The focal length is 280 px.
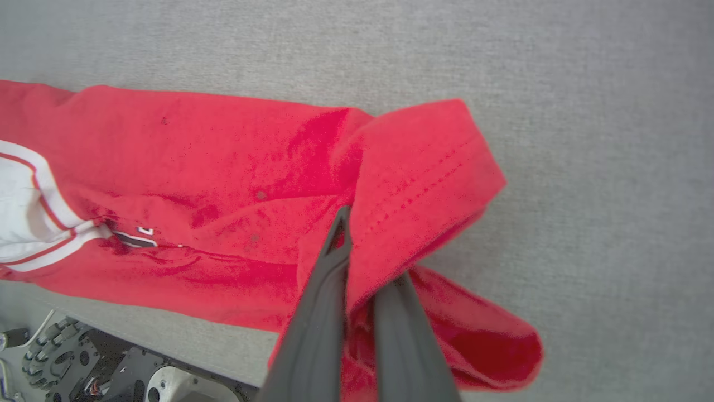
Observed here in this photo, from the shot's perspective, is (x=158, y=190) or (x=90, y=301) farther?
(x=90, y=301)

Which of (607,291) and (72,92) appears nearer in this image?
(607,291)

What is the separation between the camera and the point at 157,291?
17.8 centimetres

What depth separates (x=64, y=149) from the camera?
194 mm

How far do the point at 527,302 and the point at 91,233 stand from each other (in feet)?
0.94

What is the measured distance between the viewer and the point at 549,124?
14.5 cm

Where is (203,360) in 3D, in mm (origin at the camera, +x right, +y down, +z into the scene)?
(-109, 118, 193)

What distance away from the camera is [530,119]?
147 millimetres

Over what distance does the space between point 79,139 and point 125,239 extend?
81 mm

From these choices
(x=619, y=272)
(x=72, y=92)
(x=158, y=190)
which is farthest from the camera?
(x=72, y=92)

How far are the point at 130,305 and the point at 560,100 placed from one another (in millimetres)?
323

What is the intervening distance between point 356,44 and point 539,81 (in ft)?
0.36

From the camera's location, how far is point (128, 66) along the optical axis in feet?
0.67

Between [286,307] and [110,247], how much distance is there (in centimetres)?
14.3

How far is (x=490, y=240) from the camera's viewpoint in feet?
0.48

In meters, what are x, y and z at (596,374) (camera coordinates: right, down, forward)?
(0.124, 0.091, 0.131)

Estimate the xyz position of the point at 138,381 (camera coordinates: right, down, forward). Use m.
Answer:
(-0.364, 0.309, 0.436)

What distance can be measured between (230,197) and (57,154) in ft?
0.50

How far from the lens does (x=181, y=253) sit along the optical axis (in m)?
0.17

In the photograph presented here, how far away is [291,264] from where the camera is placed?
0.513ft

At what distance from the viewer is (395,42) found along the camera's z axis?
0.542 ft

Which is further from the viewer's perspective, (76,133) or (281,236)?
(76,133)

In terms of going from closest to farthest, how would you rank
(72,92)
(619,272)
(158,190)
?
1. (619,272)
2. (158,190)
3. (72,92)
